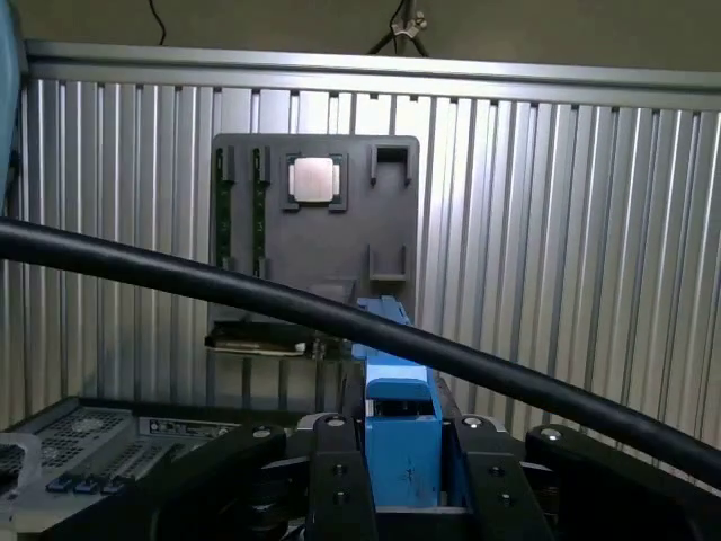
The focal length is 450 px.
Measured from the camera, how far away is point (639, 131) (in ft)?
1.447

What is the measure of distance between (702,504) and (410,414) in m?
0.063

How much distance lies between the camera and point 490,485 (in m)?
0.084

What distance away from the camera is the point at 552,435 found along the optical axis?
0.349ft

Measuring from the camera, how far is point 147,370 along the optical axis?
470 mm

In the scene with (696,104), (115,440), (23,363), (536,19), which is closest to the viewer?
(115,440)

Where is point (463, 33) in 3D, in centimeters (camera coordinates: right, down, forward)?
(29.8, -69.7, 126.6)

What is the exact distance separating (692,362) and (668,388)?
3.6 cm

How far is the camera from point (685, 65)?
1267mm

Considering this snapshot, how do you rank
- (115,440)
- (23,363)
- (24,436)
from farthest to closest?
1. (23,363)
2. (115,440)
3. (24,436)

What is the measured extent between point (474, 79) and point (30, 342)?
1.776 ft

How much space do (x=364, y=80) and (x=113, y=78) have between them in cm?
25.5

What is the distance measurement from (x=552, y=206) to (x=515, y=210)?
38mm

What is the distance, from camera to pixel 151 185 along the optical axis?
0.454m

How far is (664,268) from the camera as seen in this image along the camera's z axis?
0.448 metres

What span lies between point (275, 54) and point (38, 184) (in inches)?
11.05

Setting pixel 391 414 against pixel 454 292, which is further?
pixel 454 292

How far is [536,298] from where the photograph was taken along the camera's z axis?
0.455m

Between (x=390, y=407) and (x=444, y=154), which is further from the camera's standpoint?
(x=444, y=154)

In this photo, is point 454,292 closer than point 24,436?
No

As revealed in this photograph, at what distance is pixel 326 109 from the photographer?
0.443 m

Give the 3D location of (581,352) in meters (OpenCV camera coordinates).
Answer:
(0.229, 0.079, 0.456)

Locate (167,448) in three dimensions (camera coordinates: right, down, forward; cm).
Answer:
(-19.0, 17.0, 43.3)
